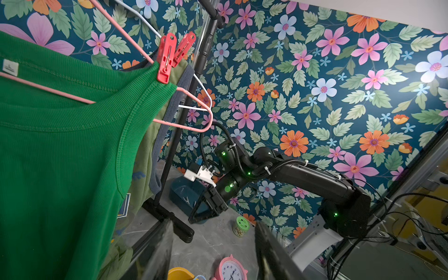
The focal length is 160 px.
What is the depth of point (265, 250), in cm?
7.6
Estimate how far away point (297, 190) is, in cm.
77.4
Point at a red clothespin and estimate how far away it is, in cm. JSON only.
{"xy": [168, 49], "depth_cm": 18.2}
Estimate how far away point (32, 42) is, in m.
0.361
